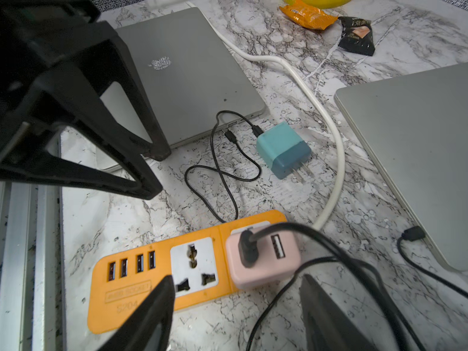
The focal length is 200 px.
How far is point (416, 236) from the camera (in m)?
0.178
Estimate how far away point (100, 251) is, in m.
0.193
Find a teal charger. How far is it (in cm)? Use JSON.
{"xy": [284, 151], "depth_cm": 21.0}
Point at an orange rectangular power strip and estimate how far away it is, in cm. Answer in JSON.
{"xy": [127, 273], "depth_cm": 15.5}
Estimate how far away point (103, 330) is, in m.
0.138
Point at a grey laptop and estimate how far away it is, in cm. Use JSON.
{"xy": [441, 125], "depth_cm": 23.3}
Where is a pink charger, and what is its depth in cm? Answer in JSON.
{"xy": [278, 262], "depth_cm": 11.1}
